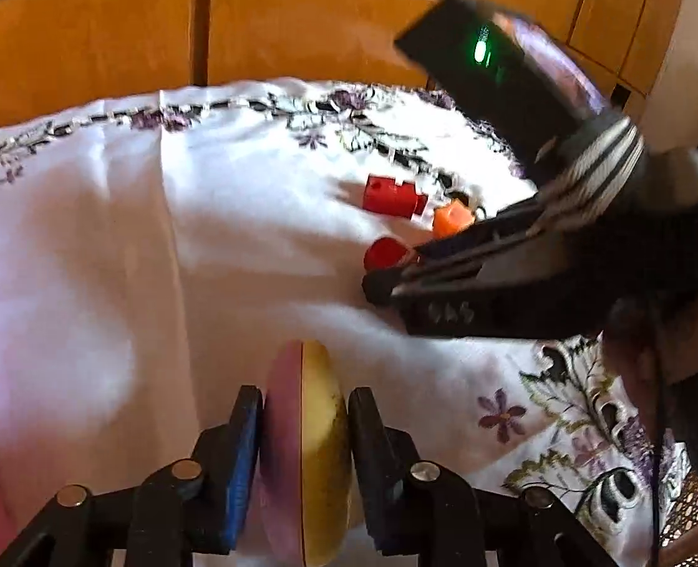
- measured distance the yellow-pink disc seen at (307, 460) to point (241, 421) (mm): 20
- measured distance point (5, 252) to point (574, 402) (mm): 348
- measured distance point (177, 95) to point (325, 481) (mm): 408
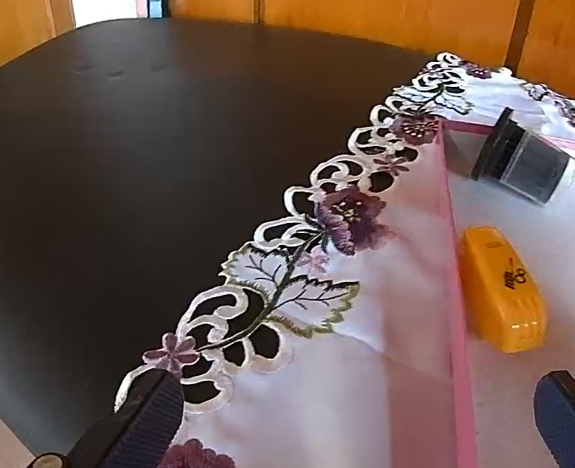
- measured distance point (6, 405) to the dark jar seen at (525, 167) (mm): 353
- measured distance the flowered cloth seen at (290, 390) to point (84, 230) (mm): 188
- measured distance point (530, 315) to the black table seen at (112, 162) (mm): 326
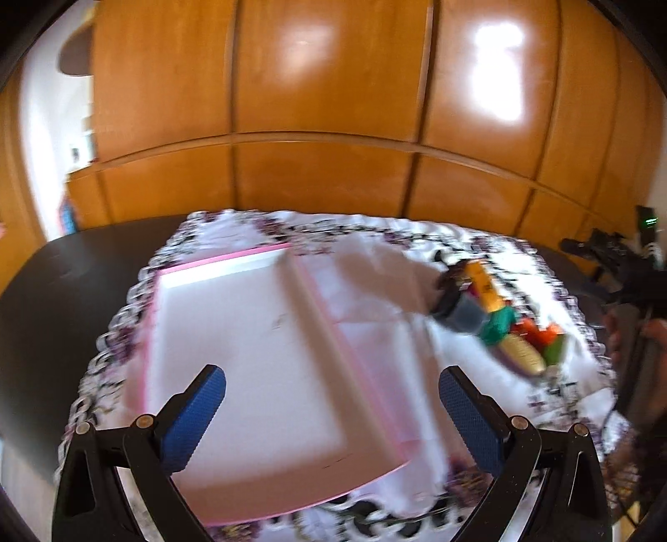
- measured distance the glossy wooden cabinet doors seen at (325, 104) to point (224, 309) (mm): 410
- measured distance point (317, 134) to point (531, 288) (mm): 523
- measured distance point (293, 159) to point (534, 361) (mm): 540
